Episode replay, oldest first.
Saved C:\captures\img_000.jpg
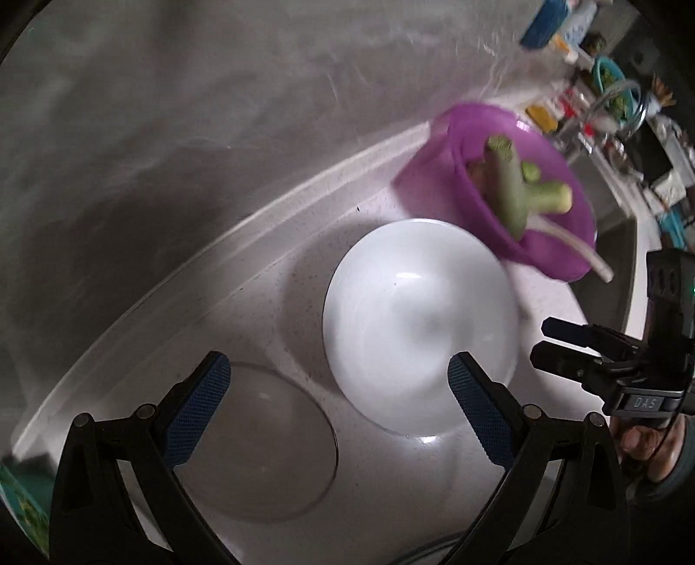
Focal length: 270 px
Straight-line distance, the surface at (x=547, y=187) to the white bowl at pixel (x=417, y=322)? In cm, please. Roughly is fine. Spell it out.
Twenty-four centimetres
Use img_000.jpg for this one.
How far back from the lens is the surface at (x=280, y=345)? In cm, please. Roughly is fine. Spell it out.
Twenty-one centimetres
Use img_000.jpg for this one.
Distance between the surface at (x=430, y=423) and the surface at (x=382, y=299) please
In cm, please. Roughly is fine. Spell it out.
Twelve centimetres
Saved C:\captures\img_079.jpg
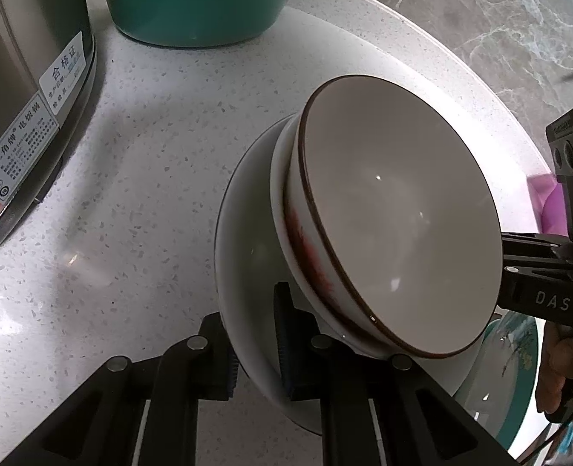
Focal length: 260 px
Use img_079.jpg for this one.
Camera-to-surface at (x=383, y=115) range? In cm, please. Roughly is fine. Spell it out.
Ten centimetres
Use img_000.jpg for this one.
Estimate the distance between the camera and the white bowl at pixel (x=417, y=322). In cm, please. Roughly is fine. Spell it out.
Twenty-three centimetres
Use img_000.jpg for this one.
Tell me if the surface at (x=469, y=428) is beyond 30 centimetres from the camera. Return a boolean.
False
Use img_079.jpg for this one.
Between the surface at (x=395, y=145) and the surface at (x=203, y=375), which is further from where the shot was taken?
The surface at (x=395, y=145)
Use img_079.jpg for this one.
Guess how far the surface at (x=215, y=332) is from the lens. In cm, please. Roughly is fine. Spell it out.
Seven centimetres
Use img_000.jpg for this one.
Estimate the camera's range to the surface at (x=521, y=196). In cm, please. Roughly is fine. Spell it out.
Twenty-three centimetres
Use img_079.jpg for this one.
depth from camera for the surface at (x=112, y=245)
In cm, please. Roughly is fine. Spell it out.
Eleven centimetres
